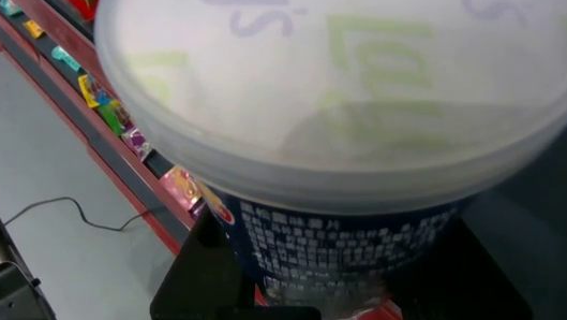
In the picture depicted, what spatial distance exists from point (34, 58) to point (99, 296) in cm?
79.3

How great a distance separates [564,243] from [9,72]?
7.072ft

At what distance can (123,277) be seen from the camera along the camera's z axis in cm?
120.2

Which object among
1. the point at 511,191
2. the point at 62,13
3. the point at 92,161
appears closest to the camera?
the point at 511,191

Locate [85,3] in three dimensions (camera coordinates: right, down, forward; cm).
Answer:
(-25.8, -20.3, 45.9)

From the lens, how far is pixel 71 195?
1.359 meters

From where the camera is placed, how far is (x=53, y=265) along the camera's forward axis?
1239 millimetres

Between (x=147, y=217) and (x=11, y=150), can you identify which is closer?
(x=147, y=217)

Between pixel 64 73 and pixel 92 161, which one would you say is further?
pixel 92 161

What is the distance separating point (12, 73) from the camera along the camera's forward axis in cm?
169.7

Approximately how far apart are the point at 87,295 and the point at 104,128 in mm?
623

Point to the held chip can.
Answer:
(345, 80)

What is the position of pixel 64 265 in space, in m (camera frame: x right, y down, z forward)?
(-0.757, 0.366, 1.236)

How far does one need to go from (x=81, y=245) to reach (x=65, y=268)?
0.088m

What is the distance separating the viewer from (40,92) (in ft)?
5.198

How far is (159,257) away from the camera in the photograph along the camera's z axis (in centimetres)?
121.7

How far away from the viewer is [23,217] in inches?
52.52

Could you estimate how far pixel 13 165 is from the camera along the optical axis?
1443mm
